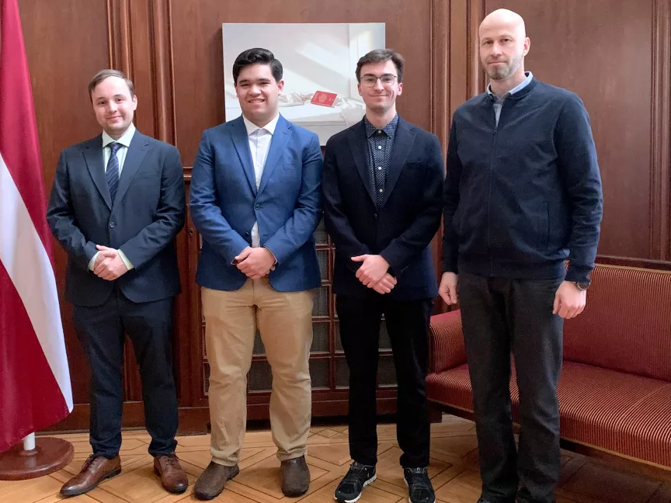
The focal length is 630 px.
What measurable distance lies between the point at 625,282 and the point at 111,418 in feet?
6.84

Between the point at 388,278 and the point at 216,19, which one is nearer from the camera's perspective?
the point at 388,278

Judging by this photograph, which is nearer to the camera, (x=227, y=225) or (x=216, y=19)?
(x=227, y=225)

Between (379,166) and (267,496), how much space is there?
1260 mm

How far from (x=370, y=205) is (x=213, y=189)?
578 millimetres

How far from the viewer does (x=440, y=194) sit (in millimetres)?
2198

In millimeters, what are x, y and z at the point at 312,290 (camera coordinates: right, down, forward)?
(-86, 147, 2346)

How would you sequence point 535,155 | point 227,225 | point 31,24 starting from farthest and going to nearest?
point 31,24 → point 227,225 → point 535,155

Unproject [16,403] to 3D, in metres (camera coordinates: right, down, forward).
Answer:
(-1.28, 0.61, 2.52)

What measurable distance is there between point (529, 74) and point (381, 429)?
5.77 feet

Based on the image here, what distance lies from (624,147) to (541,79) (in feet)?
1.71

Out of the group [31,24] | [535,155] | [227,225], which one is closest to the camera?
[535,155]

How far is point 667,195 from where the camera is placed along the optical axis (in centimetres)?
303

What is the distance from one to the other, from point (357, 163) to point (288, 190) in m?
0.28

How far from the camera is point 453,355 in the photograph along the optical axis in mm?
2598

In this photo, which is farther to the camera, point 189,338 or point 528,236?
point 189,338

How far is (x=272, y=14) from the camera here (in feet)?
9.37

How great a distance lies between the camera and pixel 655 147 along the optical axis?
301cm

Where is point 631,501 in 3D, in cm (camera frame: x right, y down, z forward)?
(106, 90, 224)

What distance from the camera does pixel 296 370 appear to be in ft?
7.58

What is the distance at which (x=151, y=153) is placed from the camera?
2.37 meters

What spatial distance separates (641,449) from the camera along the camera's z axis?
6.31 feet

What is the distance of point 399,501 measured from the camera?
7.37 feet
